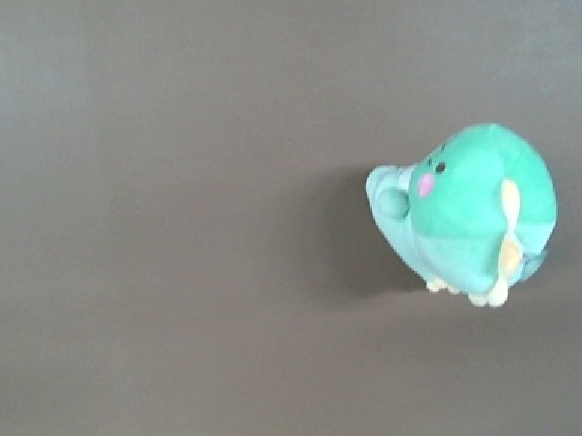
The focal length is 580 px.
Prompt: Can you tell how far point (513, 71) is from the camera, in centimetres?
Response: 56.8

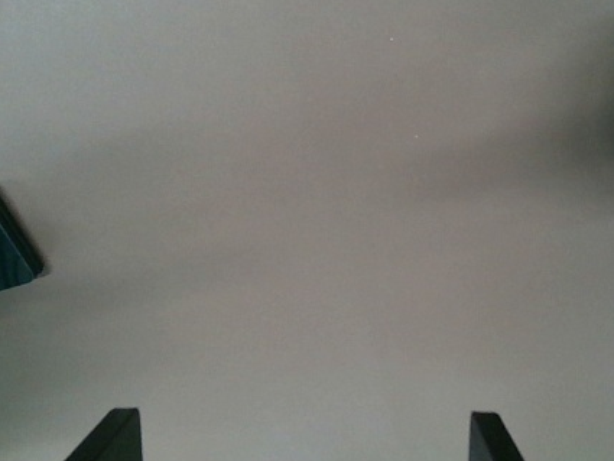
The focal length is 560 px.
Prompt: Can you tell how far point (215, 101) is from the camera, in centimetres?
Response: 39.8

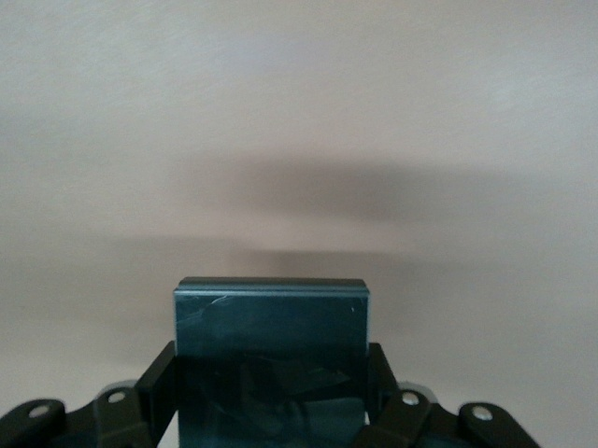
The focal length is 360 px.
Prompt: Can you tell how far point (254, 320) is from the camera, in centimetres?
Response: 13.1

